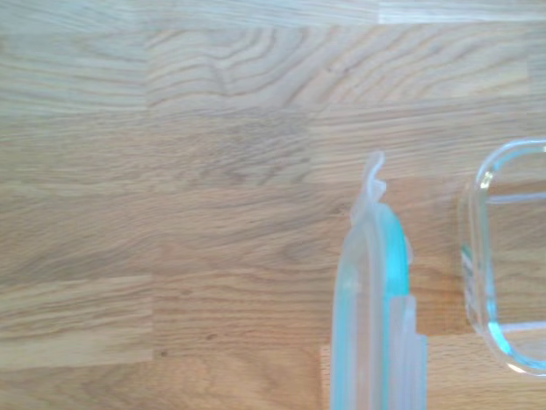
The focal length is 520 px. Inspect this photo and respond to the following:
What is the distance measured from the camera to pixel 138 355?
0.316 m

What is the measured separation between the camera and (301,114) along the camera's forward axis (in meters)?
0.339

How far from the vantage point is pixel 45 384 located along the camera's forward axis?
310 mm

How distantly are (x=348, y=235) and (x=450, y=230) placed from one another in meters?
0.069

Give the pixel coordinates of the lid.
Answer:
(375, 329)

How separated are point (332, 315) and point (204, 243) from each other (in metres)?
0.091

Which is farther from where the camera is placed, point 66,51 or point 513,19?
point 513,19

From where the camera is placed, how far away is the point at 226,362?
1.047ft

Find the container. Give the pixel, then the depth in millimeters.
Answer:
(517,258), 339 millimeters

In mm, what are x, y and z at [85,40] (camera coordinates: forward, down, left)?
(332, -102, 116)

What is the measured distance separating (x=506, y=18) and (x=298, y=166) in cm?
17.5

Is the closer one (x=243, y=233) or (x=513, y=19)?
(x=243, y=233)

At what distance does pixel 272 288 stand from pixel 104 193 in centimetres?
11.8

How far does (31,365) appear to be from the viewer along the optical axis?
310 mm

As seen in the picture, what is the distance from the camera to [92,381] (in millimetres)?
312

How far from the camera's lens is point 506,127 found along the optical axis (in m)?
0.348

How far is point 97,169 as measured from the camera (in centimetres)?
32.5

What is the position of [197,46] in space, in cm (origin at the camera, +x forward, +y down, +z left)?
(33.7, -10.0, 4.8)

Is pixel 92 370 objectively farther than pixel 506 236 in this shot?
No
